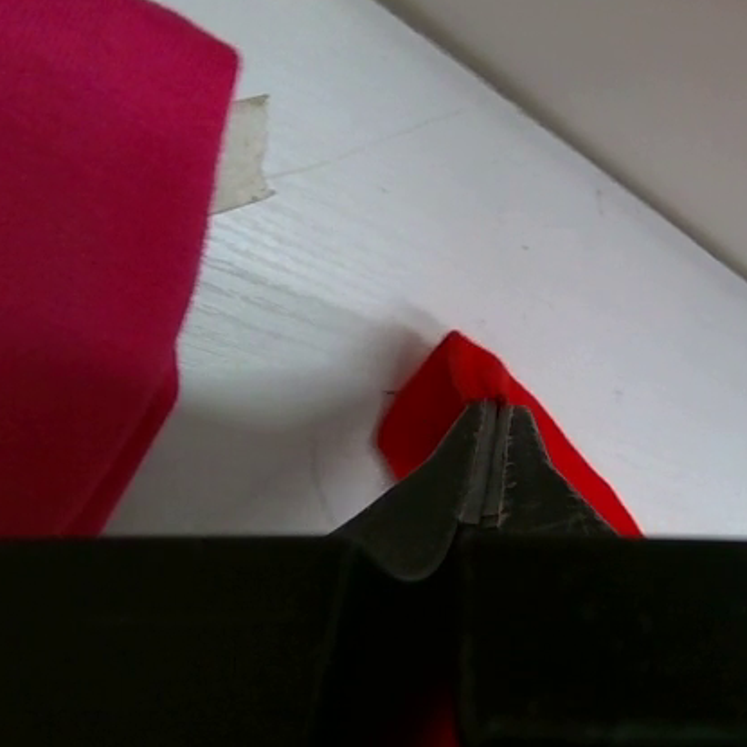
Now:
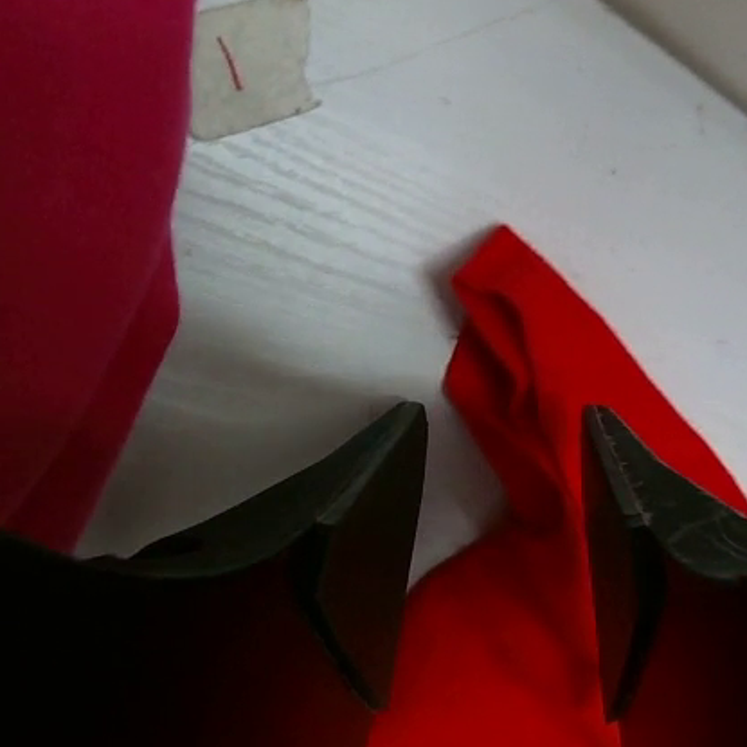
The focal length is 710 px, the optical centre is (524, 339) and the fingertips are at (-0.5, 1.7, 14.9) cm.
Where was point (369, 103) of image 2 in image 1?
[317, 192]
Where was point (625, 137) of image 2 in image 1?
[538, 219]
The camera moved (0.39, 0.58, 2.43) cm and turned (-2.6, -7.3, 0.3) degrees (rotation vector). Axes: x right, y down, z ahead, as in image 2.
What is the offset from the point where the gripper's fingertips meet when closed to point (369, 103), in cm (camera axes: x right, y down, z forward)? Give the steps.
Match in image 1: (317, 192)
Lens distortion: small
Corrected for the turn = (317, 192) rotated by (2.6, 7.3, -0.3) degrees = (410, 164)
Disparity in y = 164 - 103 = 61 px
Pixels from centre = 164 - 339 = -175 px
Depth = (focal length · move down - pixels from centre · move ahead) / disparity = (710 · 0.58 - (-175) · 2.43) / 61 = (411.8 - (-425.25)) / 61 = 837.05 / 61 = 13.7 cm
Right of the camera = (x - centre x) · depth / focal length = (369 - 524) · 13.7 / 710 = -3.0 cm
Down from the camera = (y - centre y) · depth / focal length = (103 - 339) · 13.7 / 710 = -4.6 cm
Offset = (right, down, depth) - fingertips = (-3.0, -4.6, 13.7) - (-0.5, 1.7, 14.9) = (-2.5, -6.3, -1.2) cm
Between the fingers? no
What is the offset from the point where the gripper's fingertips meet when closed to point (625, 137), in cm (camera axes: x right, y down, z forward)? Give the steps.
Match in image 1: (538, 219)
Lens distortion: small
Corrected for the turn = (538, 219) rotated by (2.6, 7.3, -0.3) degrees = (629, 184)
Disparity in y = 184 - 137 = 47 px
Pixels from centre = 184 - 339 = -155 px
Depth = (focal length · move down - pixels from centre · move ahead) / disparity = (710 · 0.58 - (-155) · 2.43) / 47 = (411.8 - (-376.65)) / 47 = 788.45 / 47 = 16.8 cm
Right of the camera = (x - centre x) · depth / focal length = (625 - 524) · 16.8 / 710 = 2.4 cm
Down from the camera = (y - centre y) · depth / focal length = (137 - 339) · 16.8 / 710 = -4.8 cm
Offset = (right, down, depth) - fingertips = (2.4, -4.8, 16.8) - (-0.5, 1.7, 14.9) = (2.9, -6.5, 1.9) cm
Between the fingers? no
